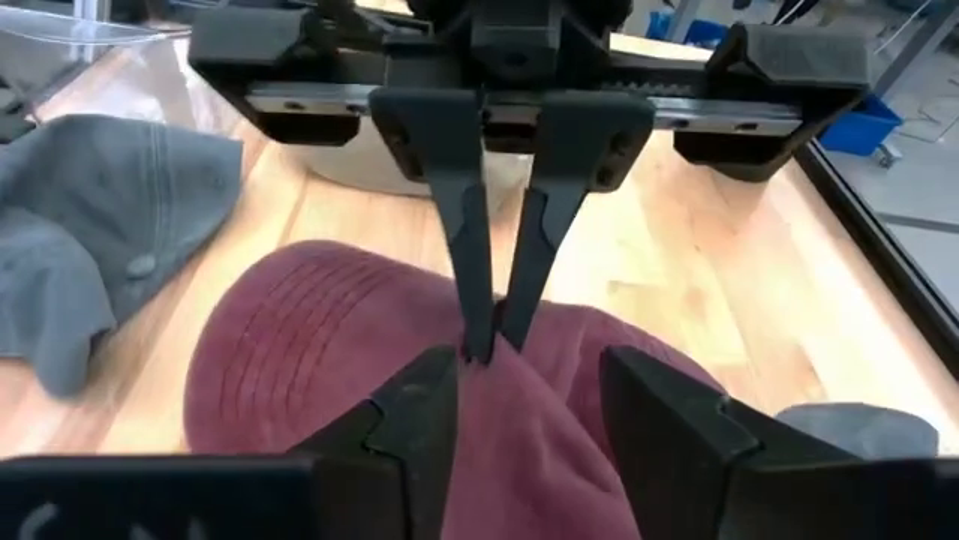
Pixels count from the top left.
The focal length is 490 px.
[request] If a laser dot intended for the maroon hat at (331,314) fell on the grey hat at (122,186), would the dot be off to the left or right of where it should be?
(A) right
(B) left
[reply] B
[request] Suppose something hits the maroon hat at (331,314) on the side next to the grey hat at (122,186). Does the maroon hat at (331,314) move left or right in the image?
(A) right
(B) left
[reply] A
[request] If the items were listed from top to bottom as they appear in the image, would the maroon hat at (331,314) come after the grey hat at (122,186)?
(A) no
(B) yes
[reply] B
